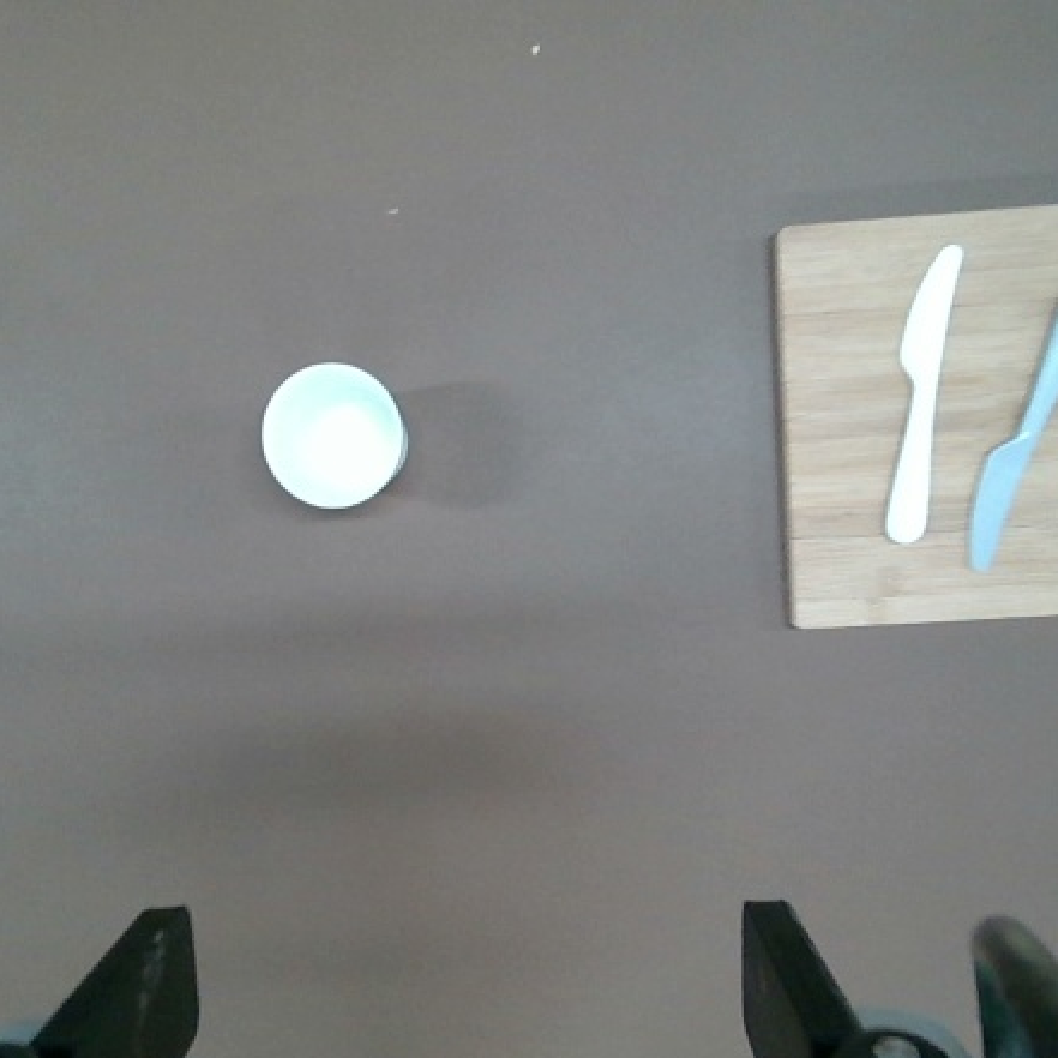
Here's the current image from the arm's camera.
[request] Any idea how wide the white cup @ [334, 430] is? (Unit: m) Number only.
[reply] 0.076
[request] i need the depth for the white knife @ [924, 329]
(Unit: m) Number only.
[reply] 0.533
